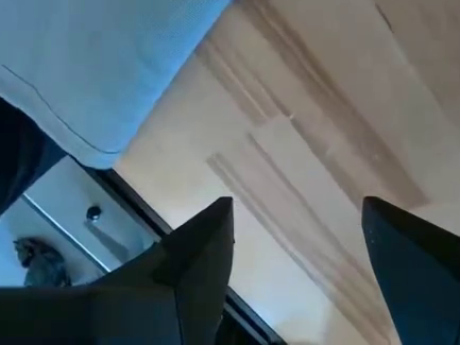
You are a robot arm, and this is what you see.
Could you tell me how far to the left or right the napkin located at (91, 36) is from the fingers? Tell me briefly.
3.0 inches to the left.
Forward gap along the gripper's pointing direction between gripper tips and the napkin located at (91, 36)? Tell me briefly.
The napkin located at (91, 36): 1.5 inches.
From the hand camera, give the napkin located at (91, 36)'s vertical offset from the gripper centerline. Answer in a sentence.
You need 2.1 inches up.
